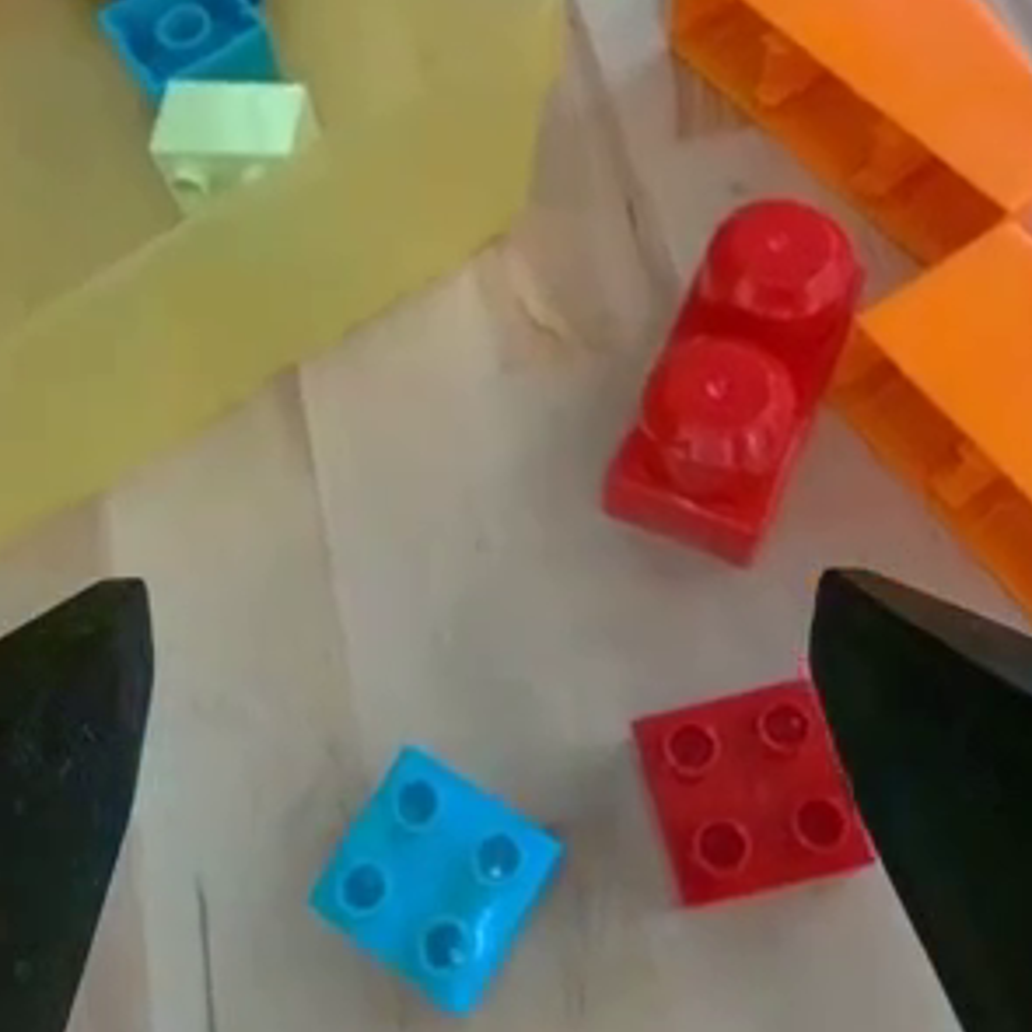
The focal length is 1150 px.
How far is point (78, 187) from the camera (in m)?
0.289
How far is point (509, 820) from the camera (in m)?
0.189
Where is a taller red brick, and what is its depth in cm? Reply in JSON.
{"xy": [725, 383], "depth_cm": 19.8}
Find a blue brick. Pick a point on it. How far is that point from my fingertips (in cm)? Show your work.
Where the fingertips would meet: at (510, 638), depth ≈ 10.9 cm
Blue brick: at (435, 869), depth ≈ 18.8 cm
Ahead = object depth − fingertip depth = 18.8 − 10.9 = 7.9 cm
Right of the fingertips ≈ -0.5 cm
Down from the fingertips ≈ 5.1 cm
Straight-line distance = √(ahead² + right² + down²) = √(7.9² + (-0.5)² + 5.1²) = 9.4 cm
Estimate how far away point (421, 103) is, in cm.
21.0
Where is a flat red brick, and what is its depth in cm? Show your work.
Pixel: (753, 792)
Opposite edges: (725, 698), (778, 890)
Span in pixels = √((778 − 725)² + (890 − 698)²) = 199 px
True span ≈ 3.1 cm
Depth = focal length × true span / span in pixels = 1150 × 3.1 / 199 = 17.9 cm
